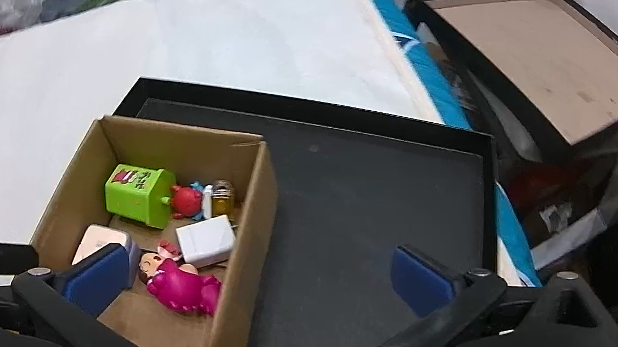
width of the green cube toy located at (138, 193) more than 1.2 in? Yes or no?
Yes.

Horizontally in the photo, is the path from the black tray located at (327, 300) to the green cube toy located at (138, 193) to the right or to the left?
left

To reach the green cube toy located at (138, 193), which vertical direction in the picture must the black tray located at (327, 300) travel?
up

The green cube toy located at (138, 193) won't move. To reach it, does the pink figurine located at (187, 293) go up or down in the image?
up

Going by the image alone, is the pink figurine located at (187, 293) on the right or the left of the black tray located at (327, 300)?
left

